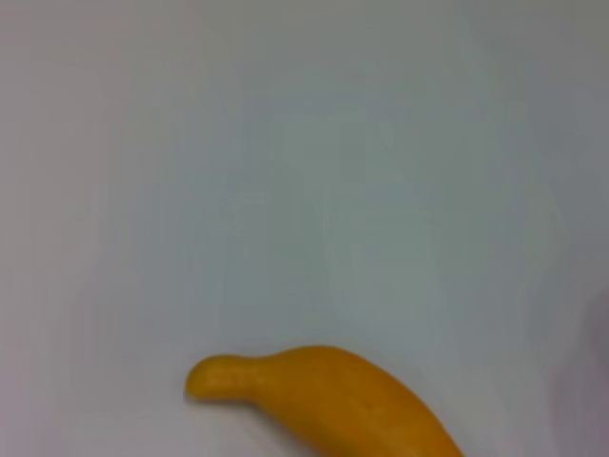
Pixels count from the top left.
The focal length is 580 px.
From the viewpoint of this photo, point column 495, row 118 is 37.5 cm away.
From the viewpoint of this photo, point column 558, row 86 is 41.0 cm away.
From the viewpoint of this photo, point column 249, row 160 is 32.0 cm away.
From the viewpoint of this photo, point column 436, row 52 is 40.5 cm away.
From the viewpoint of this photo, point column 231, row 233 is 29.1 cm away.
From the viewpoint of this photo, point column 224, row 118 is 33.6 cm away.
